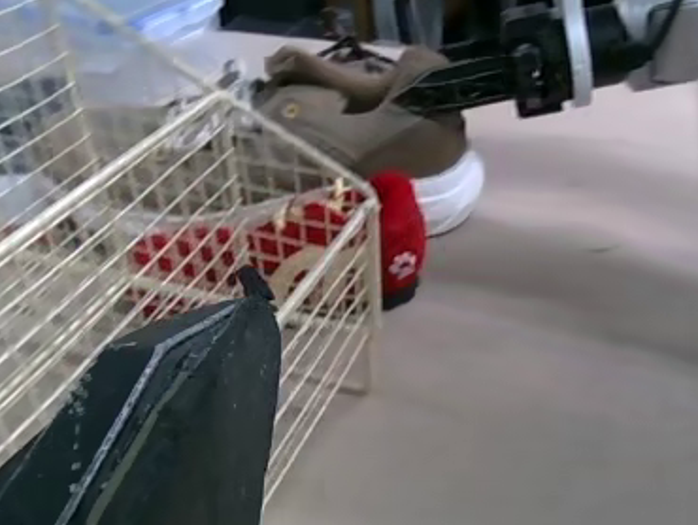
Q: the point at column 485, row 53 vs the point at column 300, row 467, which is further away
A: The point at column 485, row 53
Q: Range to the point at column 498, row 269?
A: 0.431 metres
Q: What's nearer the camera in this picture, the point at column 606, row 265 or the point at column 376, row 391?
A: The point at column 376, row 391
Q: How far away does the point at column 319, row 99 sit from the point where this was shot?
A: 0.452 metres
